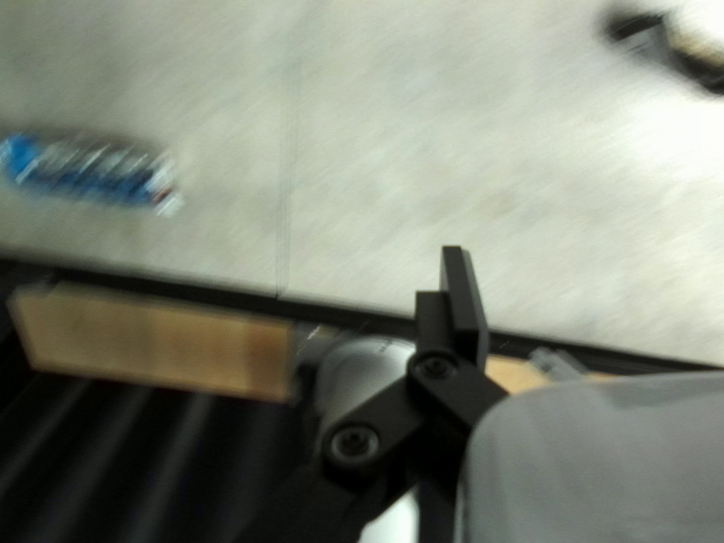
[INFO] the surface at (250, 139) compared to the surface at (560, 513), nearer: the surface at (560, 513)
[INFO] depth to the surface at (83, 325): 22.8 inches
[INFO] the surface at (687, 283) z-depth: 18.2 inches
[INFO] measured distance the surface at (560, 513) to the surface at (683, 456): 0.7 inches
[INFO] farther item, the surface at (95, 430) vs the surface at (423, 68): the surface at (95, 430)
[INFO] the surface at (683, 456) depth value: 2.6 inches
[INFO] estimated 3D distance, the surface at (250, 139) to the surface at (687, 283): 15.4 inches
